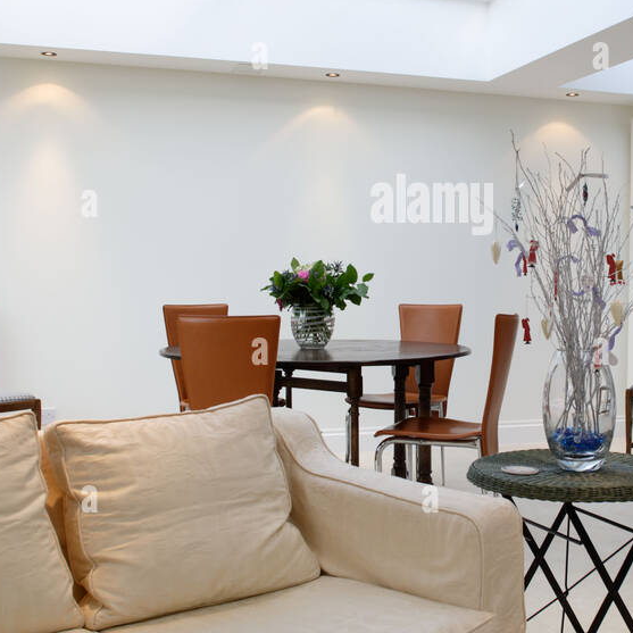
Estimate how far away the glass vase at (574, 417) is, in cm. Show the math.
Endpoints: (579, 353), (579, 472)
Physical span ≈ 31.0 cm
Span in pixels = 472 - 353 = 119 px
Focal length ≈ 970 px
Distance = focal length * physical span / span in pixels = 970 * 31.0 / 119 = 252.7 cm
